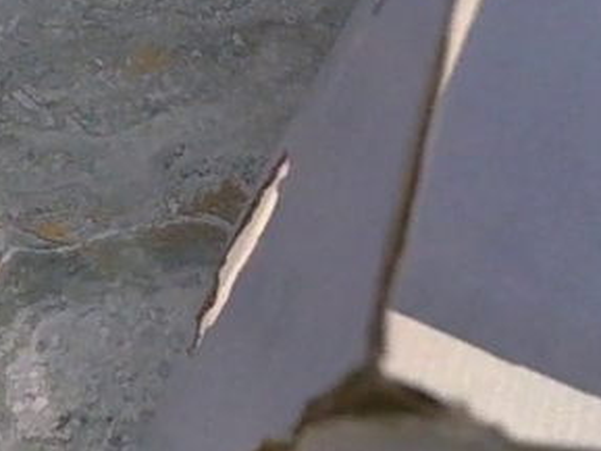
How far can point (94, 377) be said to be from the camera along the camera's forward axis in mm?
153

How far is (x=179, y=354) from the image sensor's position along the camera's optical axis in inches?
6.32

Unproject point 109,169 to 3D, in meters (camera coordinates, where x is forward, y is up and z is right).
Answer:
(0.171, 0.012, -0.040)

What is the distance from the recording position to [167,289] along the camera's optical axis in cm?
16.5

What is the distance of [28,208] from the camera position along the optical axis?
16.1 cm

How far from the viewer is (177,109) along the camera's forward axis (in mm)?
184

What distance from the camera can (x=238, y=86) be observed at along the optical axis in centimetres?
19.2

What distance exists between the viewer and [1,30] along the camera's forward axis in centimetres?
17.5

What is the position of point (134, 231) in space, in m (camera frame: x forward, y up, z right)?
(0.168, -0.001, -0.034)

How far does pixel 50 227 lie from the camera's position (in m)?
0.161

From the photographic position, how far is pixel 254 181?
18.4 centimetres
